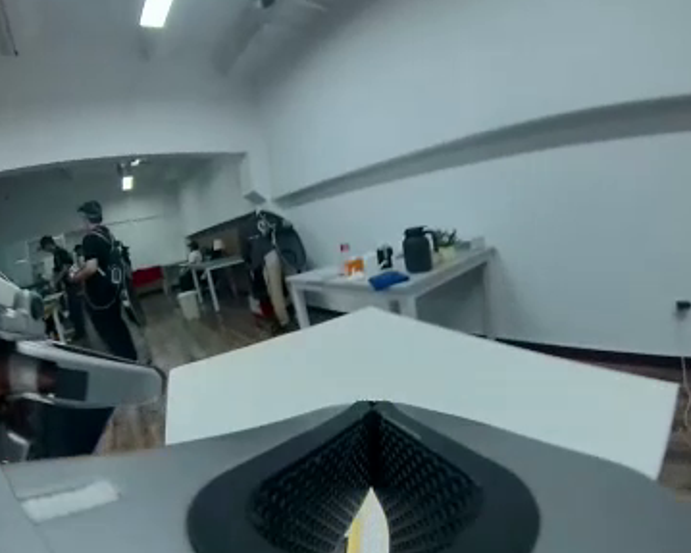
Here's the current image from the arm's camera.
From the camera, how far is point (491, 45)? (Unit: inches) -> It's 48 inches away.
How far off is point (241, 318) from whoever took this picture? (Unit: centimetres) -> It's roughly 350 centimetres from the lens.
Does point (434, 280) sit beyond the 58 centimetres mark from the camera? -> Yes
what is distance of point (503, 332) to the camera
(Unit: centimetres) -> Around 171 centimetres.
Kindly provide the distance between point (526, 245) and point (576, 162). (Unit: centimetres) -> 54 centimetres
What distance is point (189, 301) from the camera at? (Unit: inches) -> I'd estimate 165 inches.
